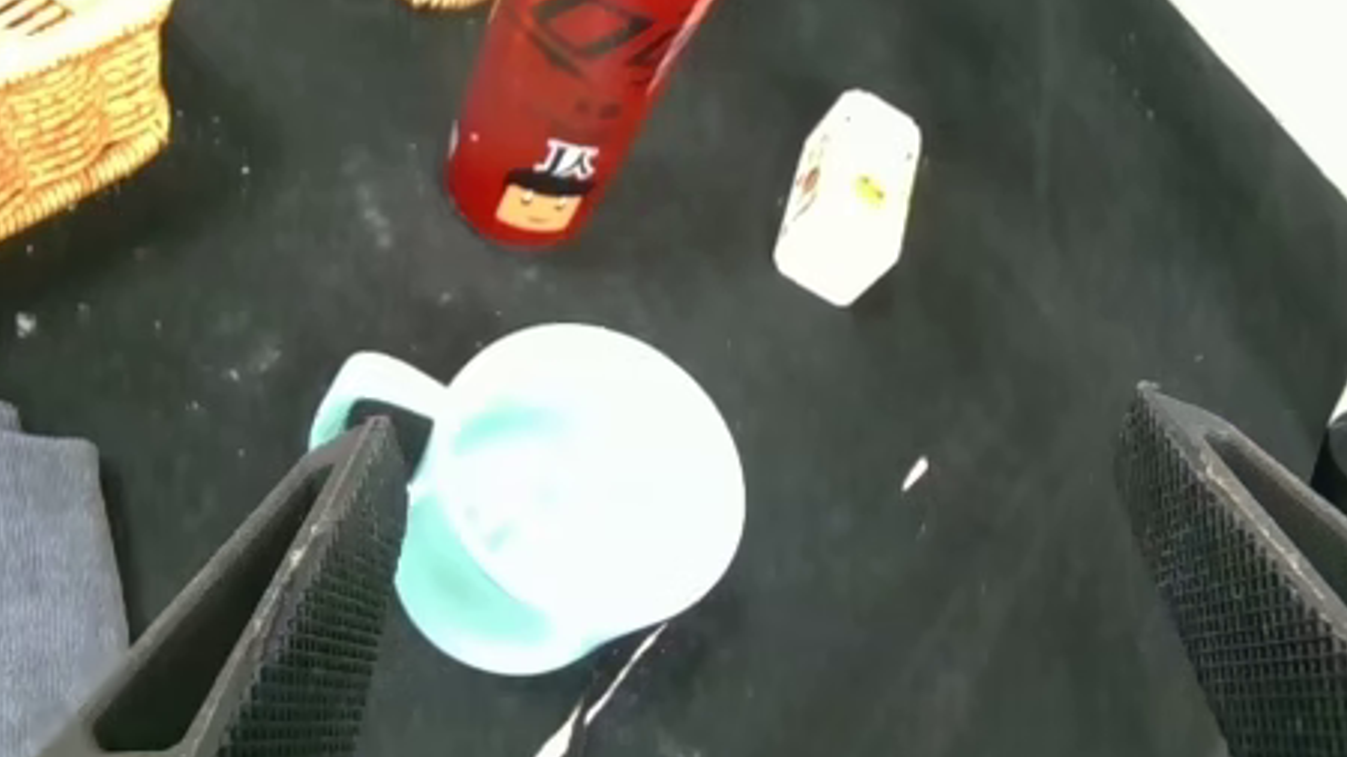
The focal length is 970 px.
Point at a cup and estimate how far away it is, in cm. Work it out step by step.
Location: (576, 492)
Endpoints: (478, 354), (619, 635)
Span in the image = √((619 - 478)² + (635 - 354)²) = 314 px
Actual span ≈ 7.5 cm
Distance = focal length · actual span / span in the image = 970 · 7.5 / 314 = 23.2 cm
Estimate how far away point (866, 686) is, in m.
0.360
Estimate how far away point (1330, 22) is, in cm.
66.2
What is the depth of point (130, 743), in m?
0.073
